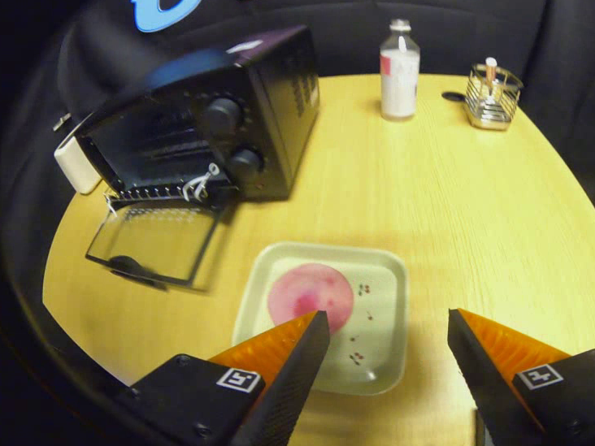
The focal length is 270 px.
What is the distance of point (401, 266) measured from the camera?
0.757 ft

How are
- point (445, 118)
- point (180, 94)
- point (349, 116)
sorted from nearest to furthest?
point (180, 94) < point (445, 118) < point (349, 116)

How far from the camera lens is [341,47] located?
593mm

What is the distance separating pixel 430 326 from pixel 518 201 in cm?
20.7

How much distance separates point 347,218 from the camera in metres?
0.294

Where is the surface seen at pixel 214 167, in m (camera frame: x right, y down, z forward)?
(-0.105, -0.073, 0.309)

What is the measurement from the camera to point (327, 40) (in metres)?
0.578

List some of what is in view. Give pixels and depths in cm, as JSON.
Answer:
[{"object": "counter", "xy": [492, 230], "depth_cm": 22.7}, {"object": "pink round food", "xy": [309, 296], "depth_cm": 24.8}, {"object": "toaster oven", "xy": [208, 124], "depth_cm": 22.7}, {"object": "pale tray", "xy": [379, 270], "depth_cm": 24.3}]

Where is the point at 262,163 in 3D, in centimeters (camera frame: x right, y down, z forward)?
(-4.1, -7.1, 28.2)

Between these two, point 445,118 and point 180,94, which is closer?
point 180,94

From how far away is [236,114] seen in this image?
8.74 inches

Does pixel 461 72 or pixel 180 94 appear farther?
pixel 461 72

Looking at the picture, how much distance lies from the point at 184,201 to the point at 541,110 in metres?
1.047

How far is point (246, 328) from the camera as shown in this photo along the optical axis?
241 mm

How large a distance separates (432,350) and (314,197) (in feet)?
0.779

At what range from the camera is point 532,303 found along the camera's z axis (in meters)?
0.163

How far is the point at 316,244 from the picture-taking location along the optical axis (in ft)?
0.931

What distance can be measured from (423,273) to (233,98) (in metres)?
0.255
